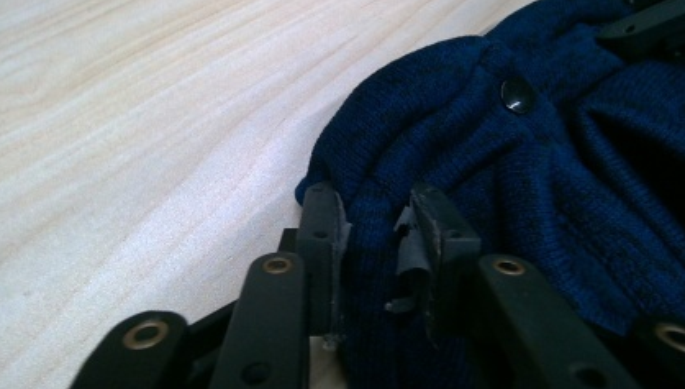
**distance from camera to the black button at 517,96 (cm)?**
Its depth is about 9.9 cm.

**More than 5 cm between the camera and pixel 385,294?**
Yes

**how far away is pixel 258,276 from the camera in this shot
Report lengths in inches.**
2.6 in or so.

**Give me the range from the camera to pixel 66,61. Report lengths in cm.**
Somewhere near 12.4 cm.

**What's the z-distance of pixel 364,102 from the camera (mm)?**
Around 91 mm.

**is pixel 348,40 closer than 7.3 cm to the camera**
No

